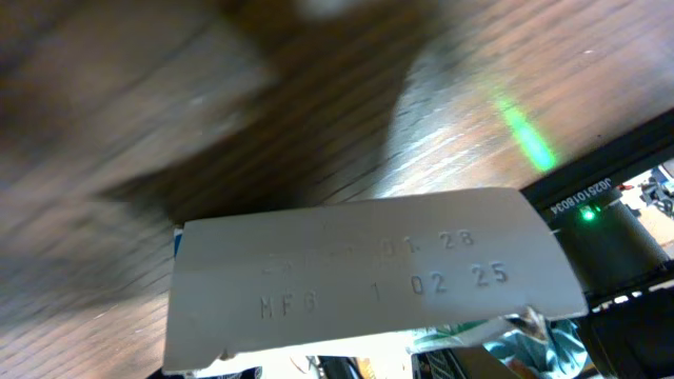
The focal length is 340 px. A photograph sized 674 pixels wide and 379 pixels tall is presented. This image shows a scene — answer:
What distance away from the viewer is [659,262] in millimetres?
235

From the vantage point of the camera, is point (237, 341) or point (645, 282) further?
point (645, 282)

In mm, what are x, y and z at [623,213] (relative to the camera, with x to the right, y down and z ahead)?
(208, 18, 242)

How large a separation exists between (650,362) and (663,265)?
0.226ft

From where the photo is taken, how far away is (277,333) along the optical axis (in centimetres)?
6.4

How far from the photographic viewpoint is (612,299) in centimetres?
24.6

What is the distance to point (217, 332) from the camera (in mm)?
63

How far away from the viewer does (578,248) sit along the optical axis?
0.262 m

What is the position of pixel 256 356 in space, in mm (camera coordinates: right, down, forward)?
(-14, 31, 63)

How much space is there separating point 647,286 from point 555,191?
0.281 feet

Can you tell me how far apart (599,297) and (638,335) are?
0.127 ft

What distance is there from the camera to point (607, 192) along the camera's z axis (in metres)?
0.245

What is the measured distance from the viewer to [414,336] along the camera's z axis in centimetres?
6.7

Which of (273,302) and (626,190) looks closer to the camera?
(273,302)

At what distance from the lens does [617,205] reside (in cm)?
24.4

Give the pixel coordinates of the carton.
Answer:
(369, 278)

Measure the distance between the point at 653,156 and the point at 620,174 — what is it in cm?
2.5

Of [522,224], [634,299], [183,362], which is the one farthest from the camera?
[634,299]
